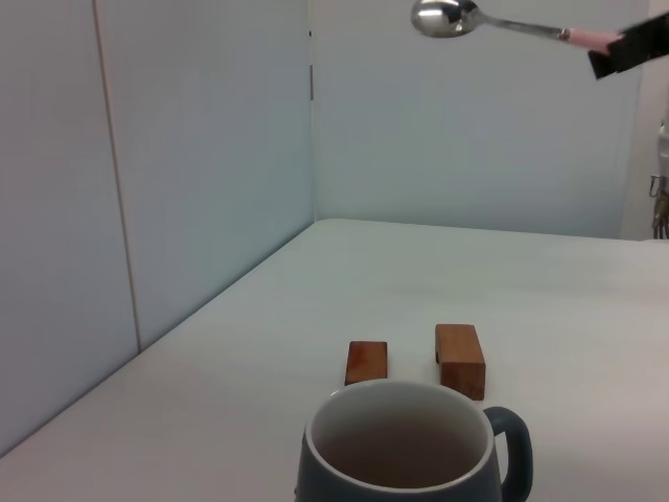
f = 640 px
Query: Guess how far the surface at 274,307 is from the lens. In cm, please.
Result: About 59.1 centimeters.
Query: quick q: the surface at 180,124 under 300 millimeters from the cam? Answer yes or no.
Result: No.
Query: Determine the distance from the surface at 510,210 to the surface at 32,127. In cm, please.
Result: About 56.8 centimeters.
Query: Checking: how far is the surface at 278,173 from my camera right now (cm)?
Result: About 73.0 centimeters.
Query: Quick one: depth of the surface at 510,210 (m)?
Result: About 0.789 meters.
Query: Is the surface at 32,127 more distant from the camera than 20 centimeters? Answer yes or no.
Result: Yes.
